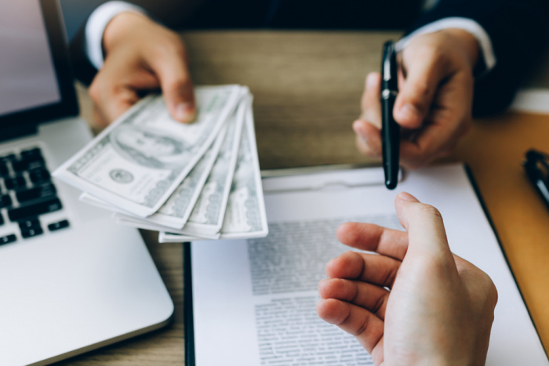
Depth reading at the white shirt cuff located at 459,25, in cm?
55 cm
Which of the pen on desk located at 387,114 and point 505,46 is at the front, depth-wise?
the pen on desk located at 387,114
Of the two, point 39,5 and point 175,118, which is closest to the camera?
point 39,5
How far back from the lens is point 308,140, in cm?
51 cm
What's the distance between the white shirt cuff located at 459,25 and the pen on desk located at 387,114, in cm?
19 cm
